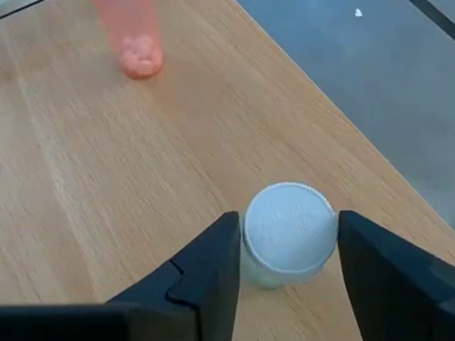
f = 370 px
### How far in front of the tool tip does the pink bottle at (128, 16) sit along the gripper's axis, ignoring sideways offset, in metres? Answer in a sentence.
The along-axis distance from the fingertips to the pink bottle at (128, 16) works out to 0.067 m.

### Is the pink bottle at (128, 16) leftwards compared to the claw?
yes

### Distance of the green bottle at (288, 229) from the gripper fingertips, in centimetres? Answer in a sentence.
The Euclidean distance from the gripper fingertips to the green bottle at (288, 229) is 1.0 cm.

